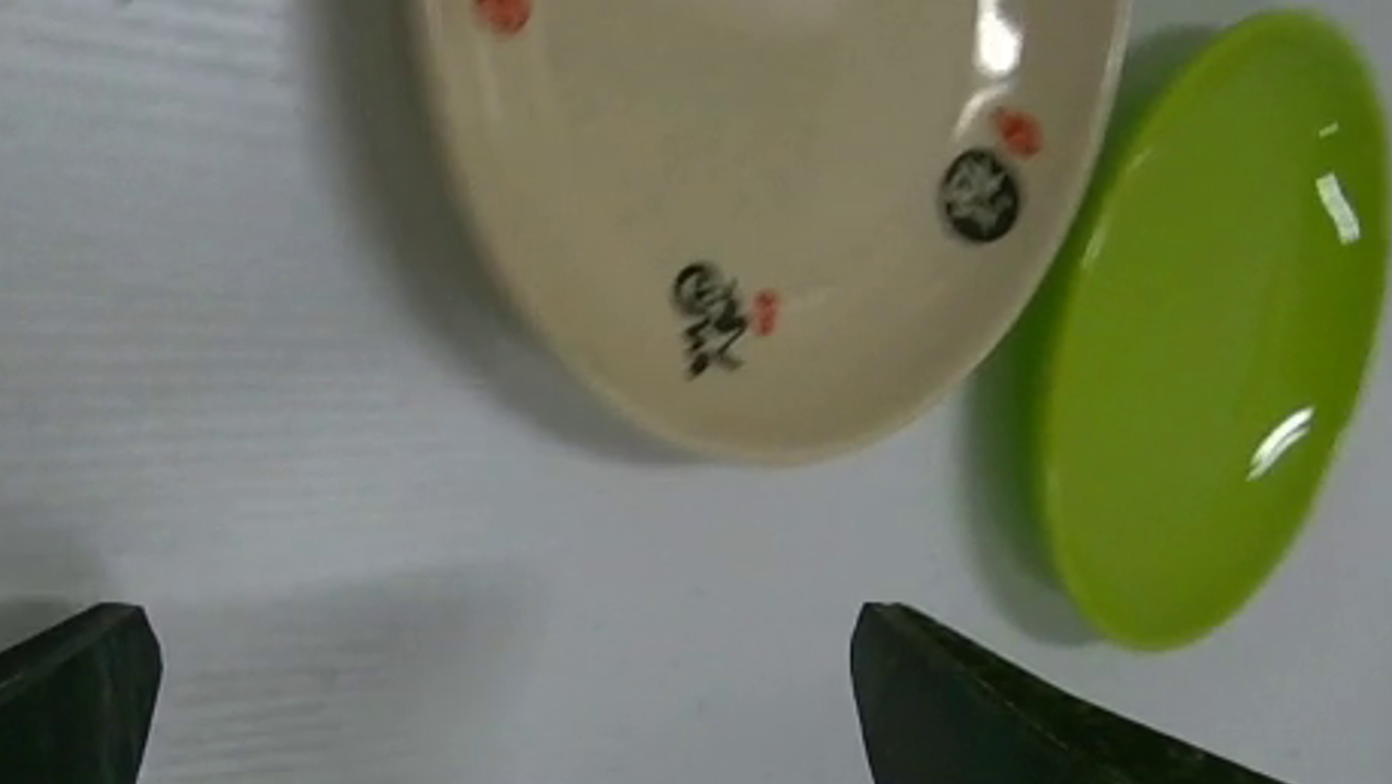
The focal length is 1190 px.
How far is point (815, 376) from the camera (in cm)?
20.6
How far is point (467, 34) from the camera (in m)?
0.160
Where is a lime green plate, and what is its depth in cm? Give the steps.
Pixel: (1218, 292)
Opposite edges: (1107, 634), (1313, 17)
Span in the image = √((1313 − 1107)² + (634 − 17)²) = 650 px
Actual span ≈ 14.6 cm
Distance = focal length × actual span / span in the image = 1190 × 14.6 / 650 = 26.7 cm
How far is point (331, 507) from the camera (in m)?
0.171
